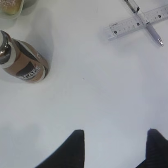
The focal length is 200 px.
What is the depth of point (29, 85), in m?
0.388
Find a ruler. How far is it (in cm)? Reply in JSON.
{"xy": [159, 14], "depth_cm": 41.5}
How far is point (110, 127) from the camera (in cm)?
38.0
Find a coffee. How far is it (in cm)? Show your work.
Location: (18, 61)
Edge pixels: (3, 69), (18, 39)
Size in pixels = sqrt((18 - 3)**2 + (69 - 39)**2) = 34 px
Physical size ~ 4.9 cm
Distance from the camera = focal length * physical size / size in pixels = 200 * 4.9 / 34 = 28.8 cm
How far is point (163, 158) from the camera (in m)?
0.087
